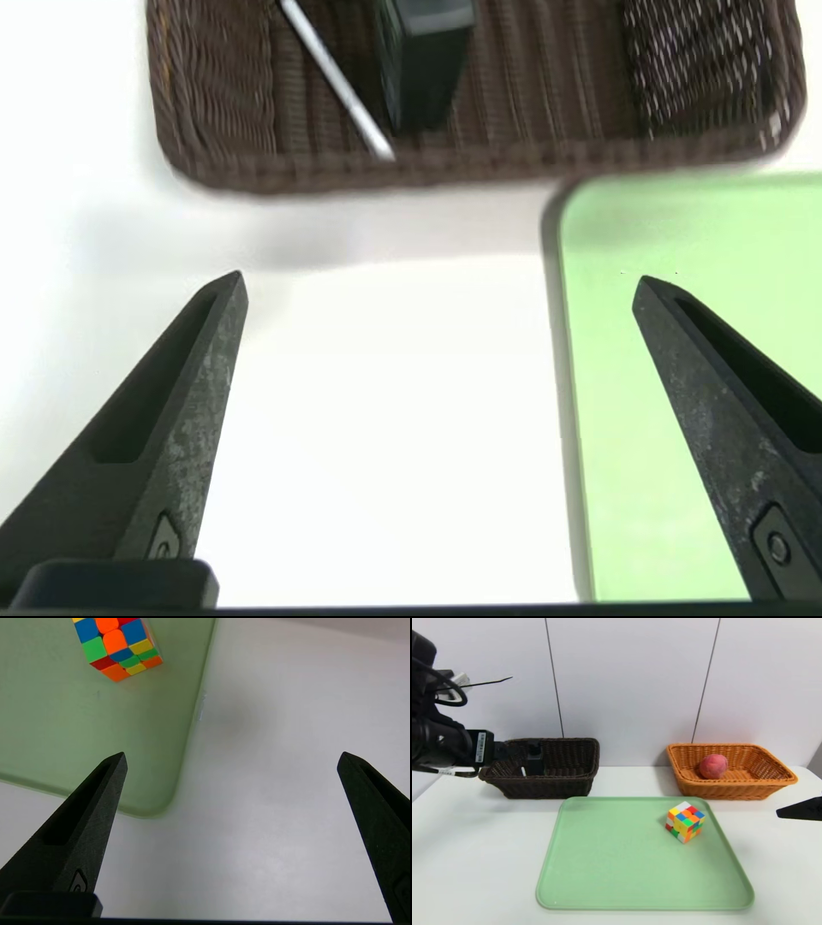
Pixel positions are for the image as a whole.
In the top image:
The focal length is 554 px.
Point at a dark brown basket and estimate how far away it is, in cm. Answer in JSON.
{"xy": [452, 164], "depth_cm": 24.8}
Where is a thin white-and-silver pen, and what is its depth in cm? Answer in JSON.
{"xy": [338, 81], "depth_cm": 35.0}
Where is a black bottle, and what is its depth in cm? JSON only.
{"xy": [422, 61], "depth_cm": 26.3}
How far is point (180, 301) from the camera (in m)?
0.337
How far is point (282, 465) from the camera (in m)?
0.317
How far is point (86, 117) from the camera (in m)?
0.364
